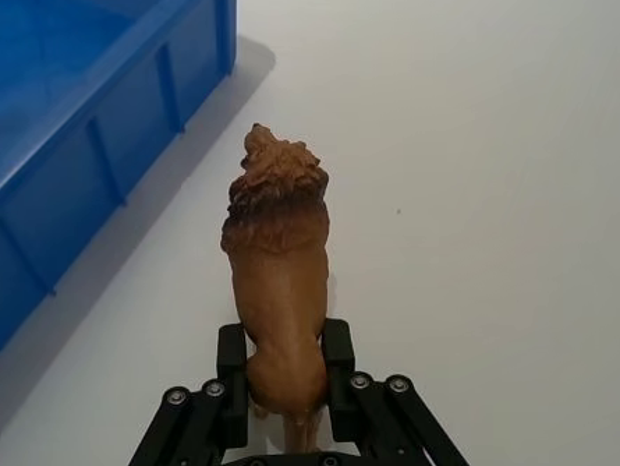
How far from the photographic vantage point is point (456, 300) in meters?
0.221

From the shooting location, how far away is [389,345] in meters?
0.209

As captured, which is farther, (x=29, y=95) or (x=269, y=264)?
(x=29, y=95)

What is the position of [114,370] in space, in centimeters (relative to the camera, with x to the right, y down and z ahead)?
(-6.9, 4.9, 19.2)

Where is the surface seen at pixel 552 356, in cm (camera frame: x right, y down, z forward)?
(8.9, 4.5, 21.3)

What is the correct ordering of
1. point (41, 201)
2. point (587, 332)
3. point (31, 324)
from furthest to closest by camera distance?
1. point (587, 332)
2. point (31, 324)
3. point (41, 201)

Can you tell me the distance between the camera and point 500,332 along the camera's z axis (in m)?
0.216

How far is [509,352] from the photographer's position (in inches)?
8.34

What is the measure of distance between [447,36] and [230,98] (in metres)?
0.132

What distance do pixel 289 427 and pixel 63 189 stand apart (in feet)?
0.351

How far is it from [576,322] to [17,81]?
0.273 m

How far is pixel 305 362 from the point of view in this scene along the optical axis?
15.8 cm

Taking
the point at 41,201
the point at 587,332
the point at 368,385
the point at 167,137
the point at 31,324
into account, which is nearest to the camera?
the point at 368,385

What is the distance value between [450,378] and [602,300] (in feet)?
0.243

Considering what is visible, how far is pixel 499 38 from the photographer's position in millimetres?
312

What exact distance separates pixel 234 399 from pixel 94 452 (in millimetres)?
64

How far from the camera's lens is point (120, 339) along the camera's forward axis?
0.649ft

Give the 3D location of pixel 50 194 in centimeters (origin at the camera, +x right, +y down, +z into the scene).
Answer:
(-8.6, -1.3, 17.4)

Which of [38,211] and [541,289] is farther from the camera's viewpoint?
[541,289]

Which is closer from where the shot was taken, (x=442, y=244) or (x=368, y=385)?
(x=368, y=385)

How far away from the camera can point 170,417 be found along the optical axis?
0.137 m

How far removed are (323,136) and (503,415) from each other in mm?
139

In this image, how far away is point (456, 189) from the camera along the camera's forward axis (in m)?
0.251
